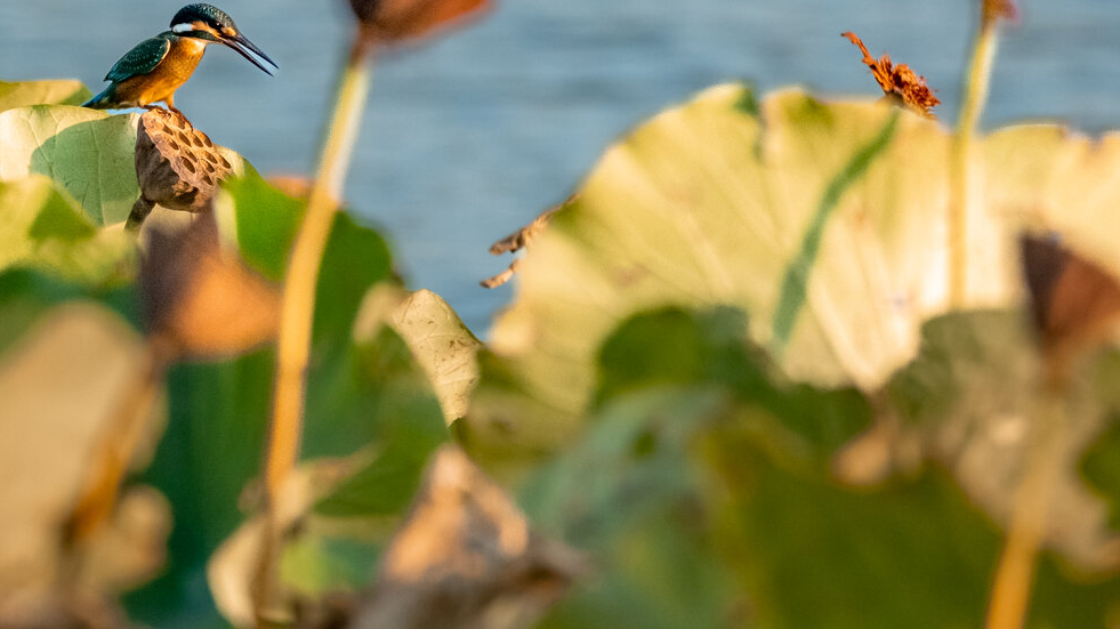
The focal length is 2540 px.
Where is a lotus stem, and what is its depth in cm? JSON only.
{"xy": [305, 291], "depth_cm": 131.2}
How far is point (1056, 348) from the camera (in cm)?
116.3
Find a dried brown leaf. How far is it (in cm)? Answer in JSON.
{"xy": [899, 81], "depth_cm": 178.5}
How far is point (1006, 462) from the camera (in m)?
1.267
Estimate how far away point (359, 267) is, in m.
1.464
